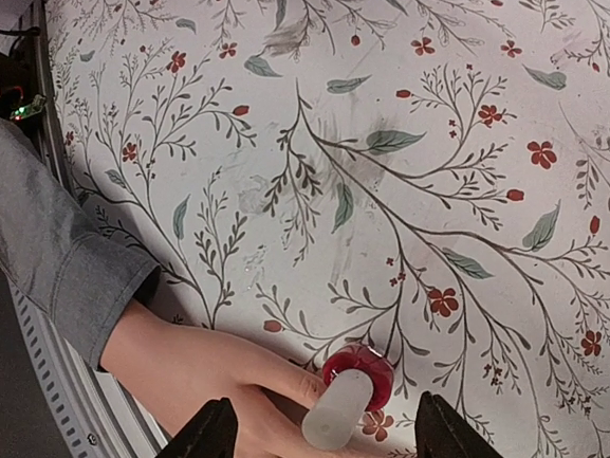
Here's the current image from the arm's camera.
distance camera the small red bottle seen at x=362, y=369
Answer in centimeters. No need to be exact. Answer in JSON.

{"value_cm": 13}

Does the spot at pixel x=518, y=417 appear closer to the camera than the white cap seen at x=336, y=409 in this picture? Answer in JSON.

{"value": false}

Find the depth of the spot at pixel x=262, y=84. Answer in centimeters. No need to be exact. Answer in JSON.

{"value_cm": 22}

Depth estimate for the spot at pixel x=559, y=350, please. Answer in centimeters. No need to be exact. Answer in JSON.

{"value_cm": 14}

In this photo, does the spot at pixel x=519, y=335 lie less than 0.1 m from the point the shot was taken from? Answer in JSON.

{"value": false}

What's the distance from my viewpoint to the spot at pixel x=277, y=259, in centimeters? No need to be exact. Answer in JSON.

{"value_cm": 20}

